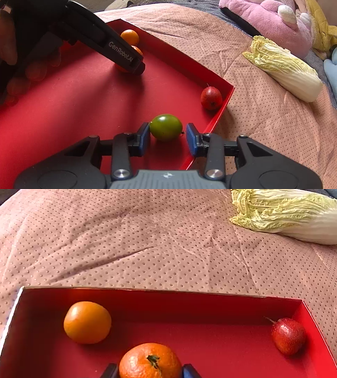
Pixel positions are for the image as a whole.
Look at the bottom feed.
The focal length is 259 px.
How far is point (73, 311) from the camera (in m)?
0.169
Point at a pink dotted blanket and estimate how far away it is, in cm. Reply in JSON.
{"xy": [127, 233], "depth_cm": 27.4}
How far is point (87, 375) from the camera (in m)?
0.168
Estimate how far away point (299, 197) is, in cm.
30.0
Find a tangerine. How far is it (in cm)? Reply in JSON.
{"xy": [149, 375], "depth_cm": 13.3}
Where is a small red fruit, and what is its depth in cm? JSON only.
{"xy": [288, 335], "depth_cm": 19.0}
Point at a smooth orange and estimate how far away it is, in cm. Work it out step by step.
Pixel: (88, 321)
Endpoints: (64, 318), (110, 328)
Size in the image = √((110 − 64)² + (328 − 318)²) = 47 px
Actual size ≈ 3.3 cm
Distance from the camera = focal length × actual size ÷ size in the image = 259 × 3.3 ÷ 47 = 18.2 cm
